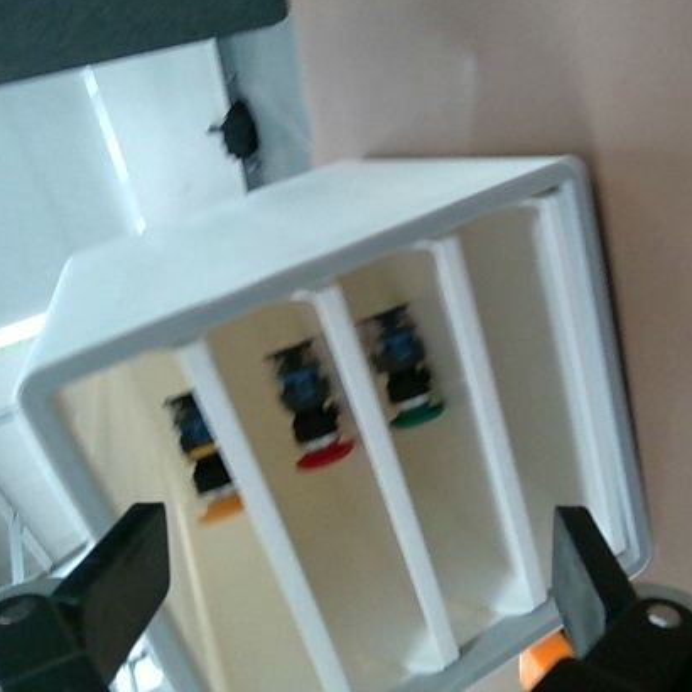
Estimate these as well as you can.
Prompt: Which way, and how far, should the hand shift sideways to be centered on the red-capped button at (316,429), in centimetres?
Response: 4.4 cm left

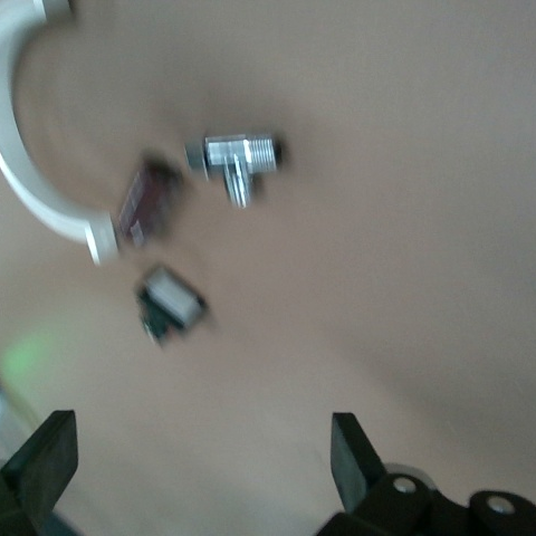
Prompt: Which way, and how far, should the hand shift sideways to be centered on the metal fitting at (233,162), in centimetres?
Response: 1.2 cm right

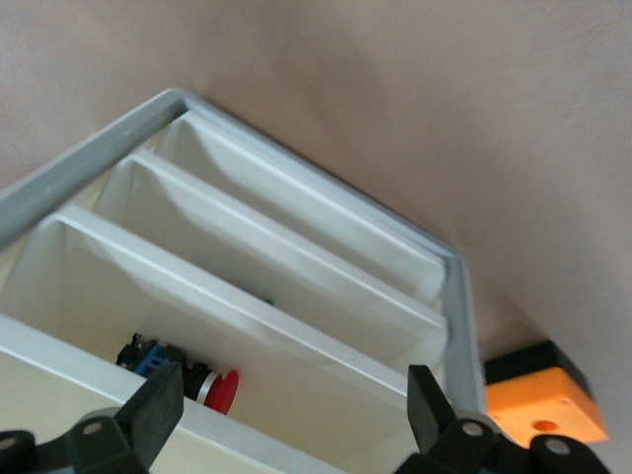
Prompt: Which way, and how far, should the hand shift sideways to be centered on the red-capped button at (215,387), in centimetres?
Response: 5.8 cm left

